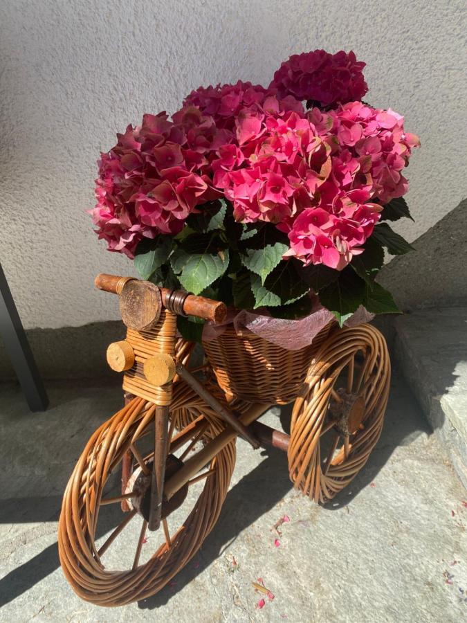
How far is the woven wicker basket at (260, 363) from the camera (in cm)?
103.1
